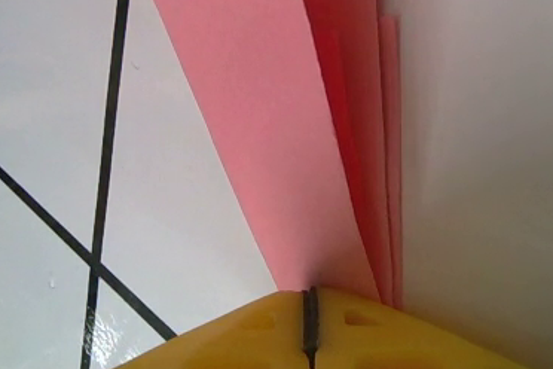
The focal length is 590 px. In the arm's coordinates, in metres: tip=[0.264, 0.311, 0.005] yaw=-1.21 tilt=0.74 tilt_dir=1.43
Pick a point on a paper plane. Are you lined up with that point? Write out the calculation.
Paper plane: at (257, 39)
Where the gripper would land if lowered straight down: (324, 316)
Gap right in the image ≈ -0.007 m
Gap up in the image ≈ 0.044 m
Image right, in the arm's axes = (cos(yaw), sin(yaw)) = (cos(-1.21), sin(-1.21)) = (0.353, -0.936)
Image up, in the arm's axes = (-sin(yaw), cos(yaw)) = (0.936, 0.353)
Move = gap right × image right + gap up × image up = -0.007 × (0.353, -0.936) + 0.044 × (0.936, 0.353) = (0.039, 0.022) m
Target = tip + move = (0.264, 0.311) + (0.039, 0.022) = (0.303, 0.333) m
Length of the move = √(0.039² + 0.022²) = 0.045 m
Lined up (within 0.02 m)? 0.045 ≥ 0.02, so no
